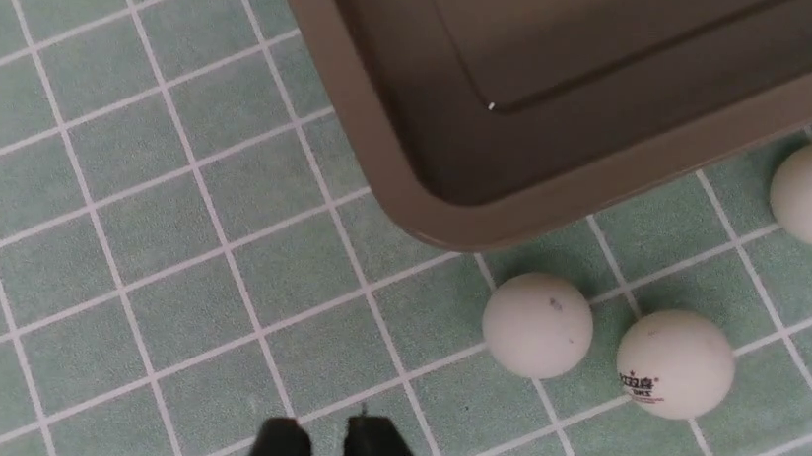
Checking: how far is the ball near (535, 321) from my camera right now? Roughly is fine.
Depth: 32 centimetres.
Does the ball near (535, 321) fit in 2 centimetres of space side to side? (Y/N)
N
